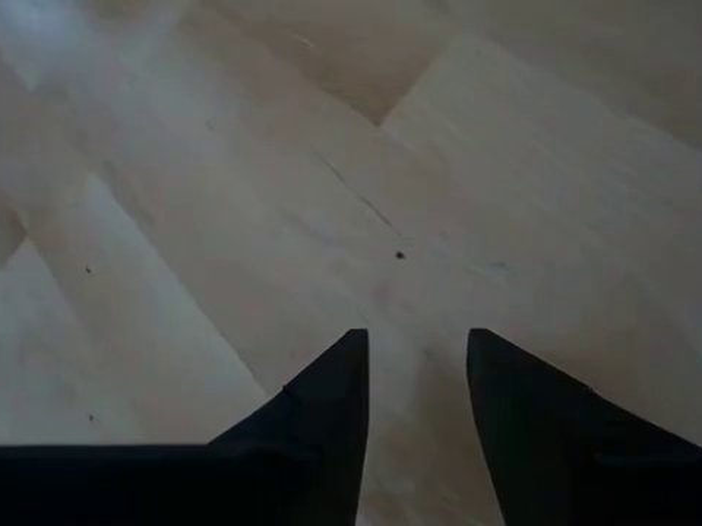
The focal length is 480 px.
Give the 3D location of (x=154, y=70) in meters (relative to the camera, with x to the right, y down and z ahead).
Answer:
(-0.086, -0.084, 0.211)

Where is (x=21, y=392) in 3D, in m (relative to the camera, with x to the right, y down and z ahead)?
(-0.133, 0.052, 0.196)

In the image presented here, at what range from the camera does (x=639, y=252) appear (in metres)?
0.117

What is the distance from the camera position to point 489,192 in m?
0.137

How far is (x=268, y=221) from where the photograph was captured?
166 millimetres

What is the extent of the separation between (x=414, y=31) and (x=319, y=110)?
0.138 feet

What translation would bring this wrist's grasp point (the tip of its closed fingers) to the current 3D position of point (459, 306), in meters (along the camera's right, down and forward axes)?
(0.015, -0.007, 0.024)

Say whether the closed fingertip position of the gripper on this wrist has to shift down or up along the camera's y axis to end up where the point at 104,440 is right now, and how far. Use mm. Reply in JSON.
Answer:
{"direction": "down", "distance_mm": 45}

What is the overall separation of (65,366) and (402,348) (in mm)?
138

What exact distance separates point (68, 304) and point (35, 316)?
0.019m

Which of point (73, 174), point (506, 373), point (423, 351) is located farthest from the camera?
point (73, 174)

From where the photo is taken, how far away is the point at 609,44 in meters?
0.133

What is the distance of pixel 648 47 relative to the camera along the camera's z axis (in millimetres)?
128

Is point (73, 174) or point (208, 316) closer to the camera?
point (208, 316)

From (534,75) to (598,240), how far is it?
55mm

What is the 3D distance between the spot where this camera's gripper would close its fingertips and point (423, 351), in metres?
0.026

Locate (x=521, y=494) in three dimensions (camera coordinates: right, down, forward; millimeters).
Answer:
(28, 38, 75)

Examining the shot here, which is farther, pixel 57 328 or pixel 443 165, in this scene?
pixel 57 328

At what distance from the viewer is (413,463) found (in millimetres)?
127

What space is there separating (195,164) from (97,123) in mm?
66

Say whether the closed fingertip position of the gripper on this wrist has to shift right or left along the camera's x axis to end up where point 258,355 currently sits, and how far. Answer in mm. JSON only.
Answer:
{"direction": "left", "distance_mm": 46}

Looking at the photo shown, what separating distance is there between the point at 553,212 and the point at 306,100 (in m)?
0.096

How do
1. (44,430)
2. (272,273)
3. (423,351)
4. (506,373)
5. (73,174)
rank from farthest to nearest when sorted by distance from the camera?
(73,174), (44,430), (272,273), (423,351), (506,373)

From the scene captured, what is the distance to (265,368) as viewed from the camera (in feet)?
0.501

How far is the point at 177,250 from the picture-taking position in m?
0.180

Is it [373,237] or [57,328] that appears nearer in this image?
[373,237]

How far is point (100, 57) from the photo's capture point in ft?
0.751
